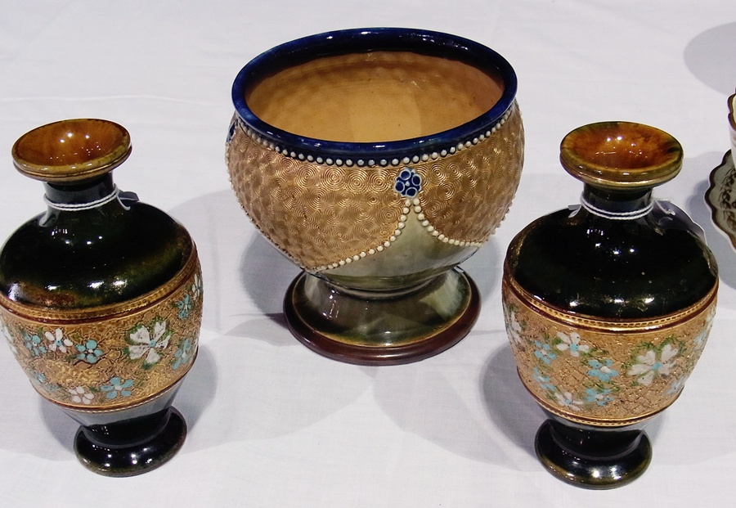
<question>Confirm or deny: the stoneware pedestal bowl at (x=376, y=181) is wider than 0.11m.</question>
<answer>Yes.</answer>
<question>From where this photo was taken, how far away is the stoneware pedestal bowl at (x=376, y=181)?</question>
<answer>85.1cm.</answer>
